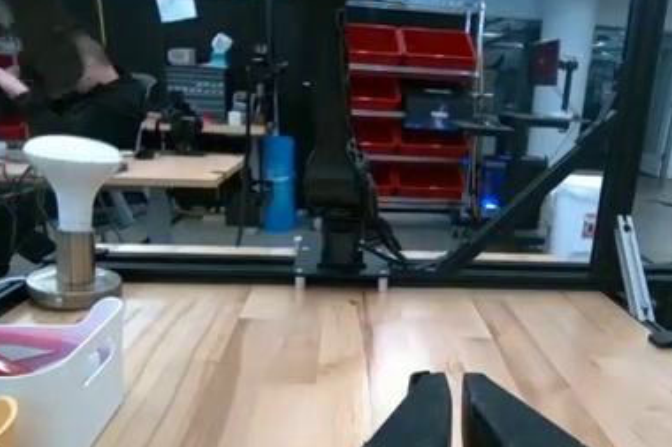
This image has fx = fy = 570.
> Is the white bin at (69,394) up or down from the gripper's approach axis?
down
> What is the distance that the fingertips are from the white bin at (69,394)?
~34.1 centimeters
